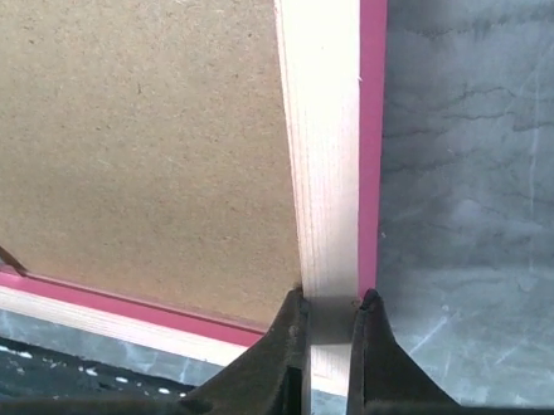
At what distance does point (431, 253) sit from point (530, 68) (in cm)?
6.0

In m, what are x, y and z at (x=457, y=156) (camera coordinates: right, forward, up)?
(0.043, 0.125, 0.012)

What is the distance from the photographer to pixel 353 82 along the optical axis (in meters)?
0.10

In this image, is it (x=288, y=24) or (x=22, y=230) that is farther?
(x=22, y=230)

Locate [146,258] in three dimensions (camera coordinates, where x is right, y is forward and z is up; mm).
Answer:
(-44, 198, -18)

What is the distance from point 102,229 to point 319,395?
0.442ft

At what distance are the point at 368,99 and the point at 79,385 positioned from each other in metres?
0.25

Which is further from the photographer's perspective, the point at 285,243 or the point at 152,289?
the point at 152,289

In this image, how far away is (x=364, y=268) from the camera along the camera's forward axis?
134 millimetres

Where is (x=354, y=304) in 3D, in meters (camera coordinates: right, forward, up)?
(0.019, 0.130, -0.024)

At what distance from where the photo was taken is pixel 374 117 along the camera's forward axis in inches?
4.60

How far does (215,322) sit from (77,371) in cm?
11.2

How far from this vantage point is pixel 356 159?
11.3cm

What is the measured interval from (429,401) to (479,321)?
0.312 ft

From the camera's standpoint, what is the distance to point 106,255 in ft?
0.68

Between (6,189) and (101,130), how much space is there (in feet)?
0.19

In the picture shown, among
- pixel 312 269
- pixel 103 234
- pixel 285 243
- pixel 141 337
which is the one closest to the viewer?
pixel 312 269

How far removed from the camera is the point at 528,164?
0.12 metres

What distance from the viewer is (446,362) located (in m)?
0.18

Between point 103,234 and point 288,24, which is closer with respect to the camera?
point 288,24

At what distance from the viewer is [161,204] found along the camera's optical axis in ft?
0.57

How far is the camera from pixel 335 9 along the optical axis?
9.8cm

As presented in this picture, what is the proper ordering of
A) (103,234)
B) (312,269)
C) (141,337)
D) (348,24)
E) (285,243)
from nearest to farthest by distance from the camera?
(348,24), (312,269), (285,243), (103,234), (141,337)
